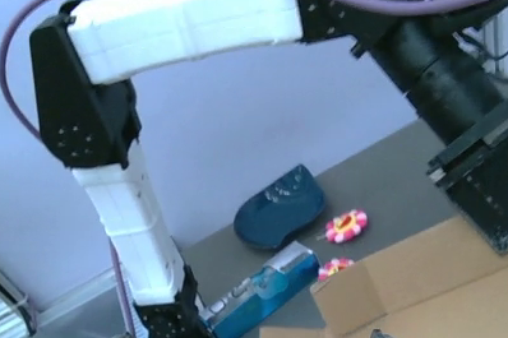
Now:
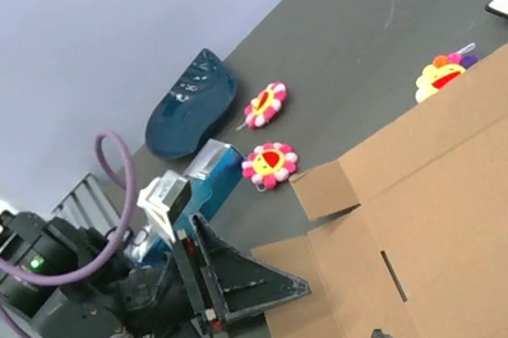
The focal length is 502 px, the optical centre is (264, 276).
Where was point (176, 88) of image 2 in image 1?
[270, 189]
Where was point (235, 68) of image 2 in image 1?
[325, 187]
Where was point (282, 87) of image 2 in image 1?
[364, 216]
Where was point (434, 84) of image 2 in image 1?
hidden
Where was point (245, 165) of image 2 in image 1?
[321, 271]
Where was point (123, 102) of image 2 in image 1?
[220, 187]
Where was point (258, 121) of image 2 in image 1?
[338, 238]
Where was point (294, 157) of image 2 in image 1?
hidden
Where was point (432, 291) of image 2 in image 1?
out of view
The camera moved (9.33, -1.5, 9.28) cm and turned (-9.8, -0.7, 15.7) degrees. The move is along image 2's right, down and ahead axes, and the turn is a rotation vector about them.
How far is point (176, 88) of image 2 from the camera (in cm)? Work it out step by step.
Same point in image 1: (270, 189)
Lens distortion: small
With the camera's turn undone = (270, 189) rotated by (9.8, 0.7, -15.7) degrees = (240, 99)
Parallax in x = 240 - 176 = 64 px
Pixels from centre = 240 - 264 = -24 px
Depth = (focal length × move right - pixels from centre × move ahead) / parallax = (502 × 9.33 - (-24) × 9.28) / 64 = (4683.66 - (-222.72)) / 64 = 4906.38 / 64 = 76.7 cm
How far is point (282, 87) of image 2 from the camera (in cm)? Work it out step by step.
Same point in image 1: (364, 216)
Lens distortion: small
With the camera's turn undone = (364, 216) rotated by (9.8, 0.7, -15.7) degrees = (342, 100)
Parallax in x = 342 - 282 = 60 px
Pixels from centre = 342 - 264 = 78 px
Depth = (focal length × move right - pixels from centre × move ahead) / parallax = (502 × 9.33 - 78 × 9.28) / 60 = (4683.66 - 723.84) / 60 = 3959.82 / 60 = 66.0 cm
